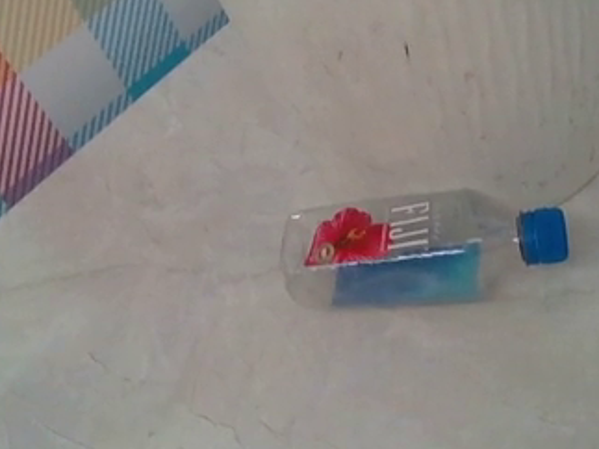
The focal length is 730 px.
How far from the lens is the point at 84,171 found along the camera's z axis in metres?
0.675

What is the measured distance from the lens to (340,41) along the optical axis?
35.5 cm

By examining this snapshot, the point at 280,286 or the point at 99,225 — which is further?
the point at 99,225

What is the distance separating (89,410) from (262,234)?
16.6cm

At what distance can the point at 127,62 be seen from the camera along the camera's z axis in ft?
2.552

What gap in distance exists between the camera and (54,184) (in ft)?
2.224

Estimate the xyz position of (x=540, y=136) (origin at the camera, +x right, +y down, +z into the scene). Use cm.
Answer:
(13.4, -4.9, 40.3)

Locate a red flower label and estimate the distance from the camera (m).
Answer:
(349,238), 0.420 m

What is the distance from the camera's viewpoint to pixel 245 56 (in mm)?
716

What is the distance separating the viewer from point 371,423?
396 millimetres

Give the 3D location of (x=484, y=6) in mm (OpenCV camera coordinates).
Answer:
(86, -101, 333)

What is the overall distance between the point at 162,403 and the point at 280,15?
0.247m

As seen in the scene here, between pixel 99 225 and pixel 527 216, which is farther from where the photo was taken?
pixel 99 225

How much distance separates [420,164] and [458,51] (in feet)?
0.265

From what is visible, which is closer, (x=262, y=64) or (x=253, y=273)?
(x=262, y=64)

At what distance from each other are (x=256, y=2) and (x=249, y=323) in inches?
8.23

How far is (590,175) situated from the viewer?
0.449m

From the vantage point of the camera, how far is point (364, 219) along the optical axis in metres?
0.426
